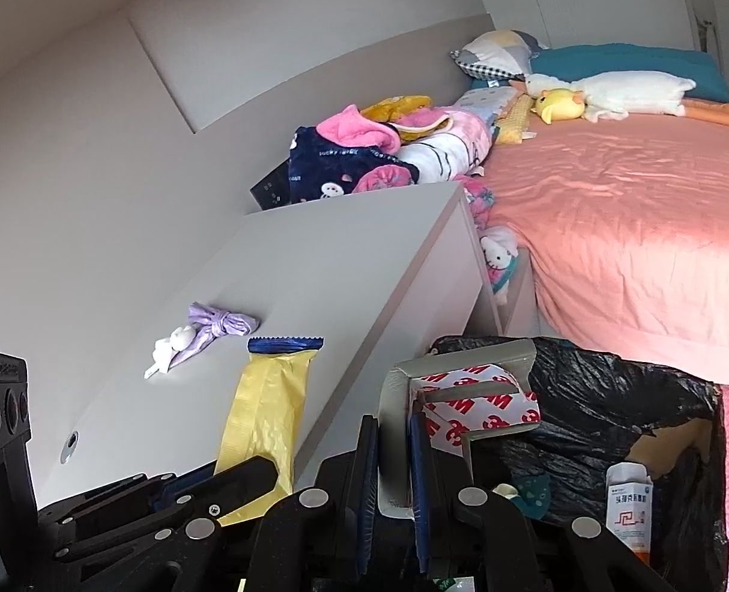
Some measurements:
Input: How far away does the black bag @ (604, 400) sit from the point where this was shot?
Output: 29.7 centimetres
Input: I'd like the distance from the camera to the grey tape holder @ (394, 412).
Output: 11.7 centimetres
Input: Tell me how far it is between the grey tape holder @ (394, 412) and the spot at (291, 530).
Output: 6.0 centimetres
